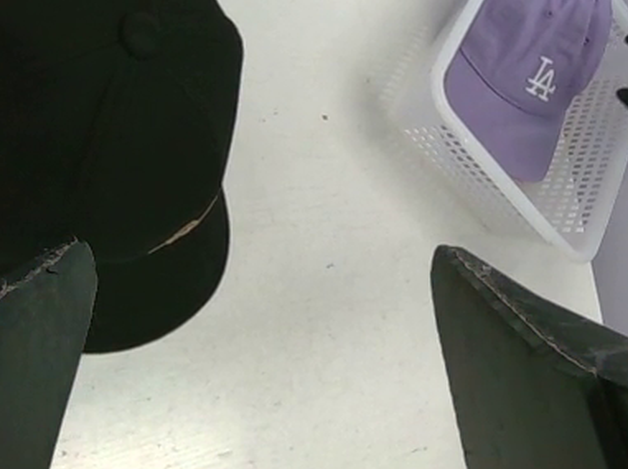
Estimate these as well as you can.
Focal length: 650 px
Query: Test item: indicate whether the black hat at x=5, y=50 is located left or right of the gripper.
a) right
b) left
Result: b
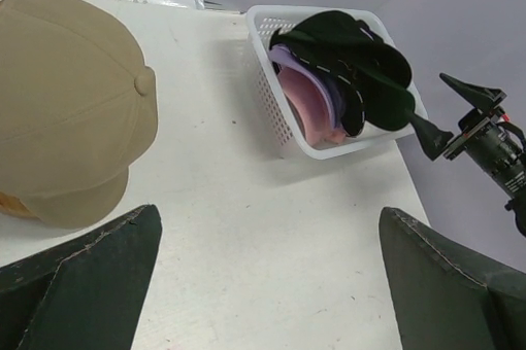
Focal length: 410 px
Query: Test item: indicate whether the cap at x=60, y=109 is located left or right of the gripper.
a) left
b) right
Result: a
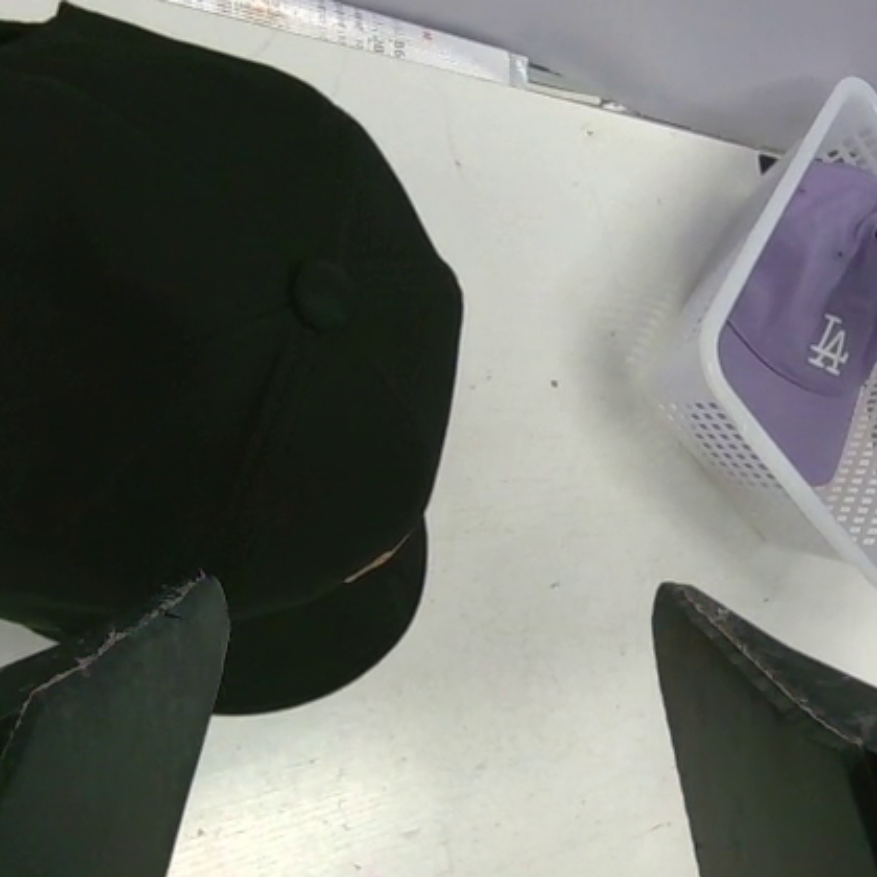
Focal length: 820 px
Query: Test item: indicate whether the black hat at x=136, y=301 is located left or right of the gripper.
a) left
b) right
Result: a
